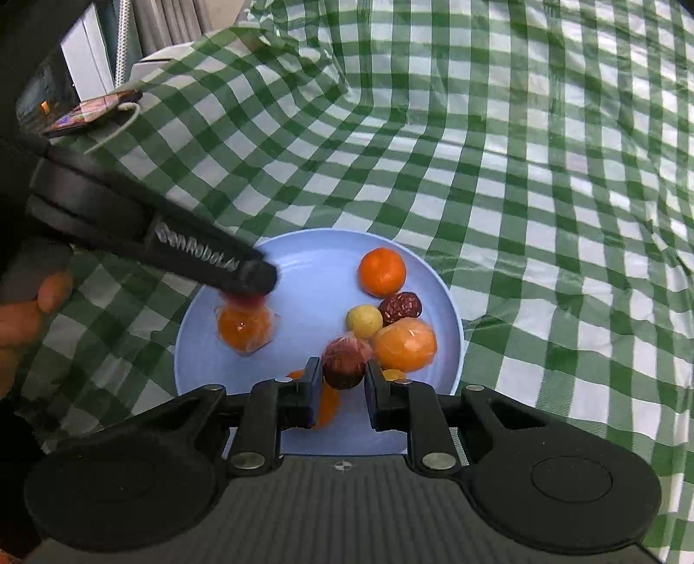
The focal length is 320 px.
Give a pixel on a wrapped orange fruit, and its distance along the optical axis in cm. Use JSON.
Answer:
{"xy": [244, 328], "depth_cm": 20.8}

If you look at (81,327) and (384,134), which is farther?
(384,134)

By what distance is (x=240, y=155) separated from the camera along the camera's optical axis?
0.344 m

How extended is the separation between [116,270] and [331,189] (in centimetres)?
23.9

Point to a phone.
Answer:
(87, 113)

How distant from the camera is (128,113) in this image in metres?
0.238

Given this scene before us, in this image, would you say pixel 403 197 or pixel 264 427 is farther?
pixel 403 197

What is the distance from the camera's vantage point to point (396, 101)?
1.436 ft

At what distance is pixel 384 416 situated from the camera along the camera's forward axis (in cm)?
9.0

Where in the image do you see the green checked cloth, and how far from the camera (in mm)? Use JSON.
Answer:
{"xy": [521, 174], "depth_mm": 339}

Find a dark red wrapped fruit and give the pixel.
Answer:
(345, 362)

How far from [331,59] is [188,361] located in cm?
49.2

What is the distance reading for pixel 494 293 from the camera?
0.797 feet

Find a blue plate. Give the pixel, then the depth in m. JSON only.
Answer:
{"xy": [304, 260], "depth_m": 0.270}

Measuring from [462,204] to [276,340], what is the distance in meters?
0.230

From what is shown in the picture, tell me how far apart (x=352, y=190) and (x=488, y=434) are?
0.317 m

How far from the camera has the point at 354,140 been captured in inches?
16.22

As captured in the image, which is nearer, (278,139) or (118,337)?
(118,337)

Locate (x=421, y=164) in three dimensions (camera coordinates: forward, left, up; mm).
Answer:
(365, -92, 151)

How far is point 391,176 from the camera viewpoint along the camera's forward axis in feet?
1.161

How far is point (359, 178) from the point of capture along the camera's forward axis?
35.7 cm

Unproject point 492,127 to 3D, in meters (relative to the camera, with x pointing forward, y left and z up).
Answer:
(0.383, -0.209, 0.229)
